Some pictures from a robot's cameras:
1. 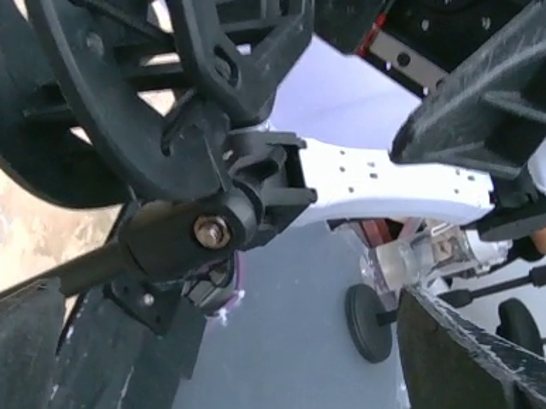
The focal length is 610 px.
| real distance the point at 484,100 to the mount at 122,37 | 11.8 centimetres. |
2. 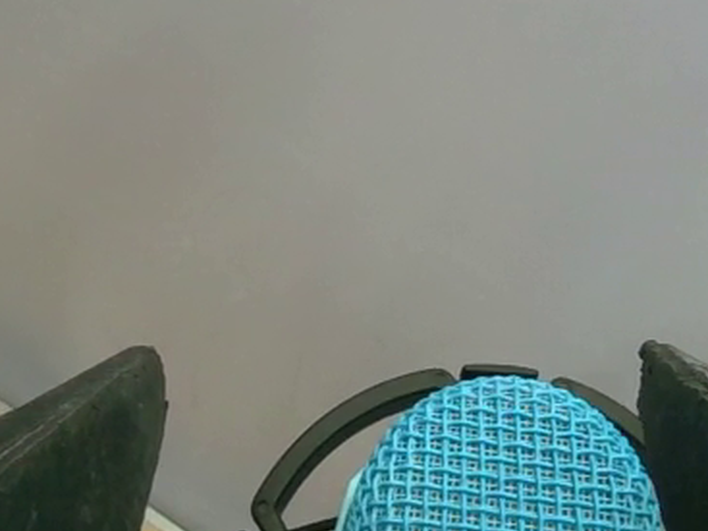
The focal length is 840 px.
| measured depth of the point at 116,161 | 36.8 centimetres. |
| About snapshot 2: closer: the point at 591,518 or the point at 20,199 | The point at 591,518. |
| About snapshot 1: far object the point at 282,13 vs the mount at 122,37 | The point at 282,13. |
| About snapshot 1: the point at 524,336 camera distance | 226.3 centimetres. |
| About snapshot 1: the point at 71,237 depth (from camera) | 47.2 centimetres. |
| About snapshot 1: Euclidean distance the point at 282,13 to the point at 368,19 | 10.0 centimetres. |
